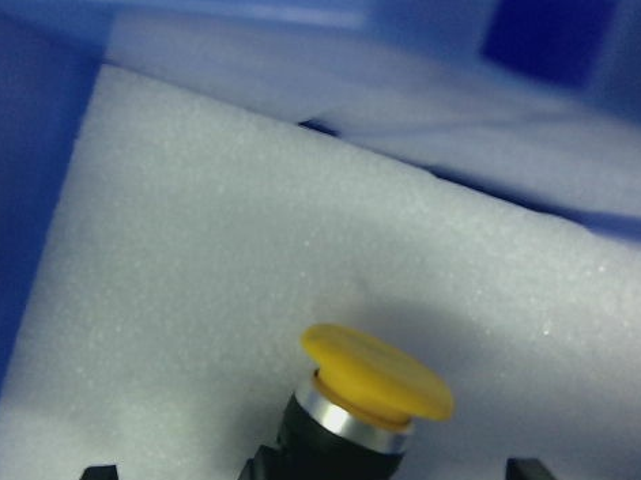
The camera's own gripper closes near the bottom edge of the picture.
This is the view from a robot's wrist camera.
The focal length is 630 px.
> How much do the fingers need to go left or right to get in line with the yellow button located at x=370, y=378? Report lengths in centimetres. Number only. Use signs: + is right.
1.2
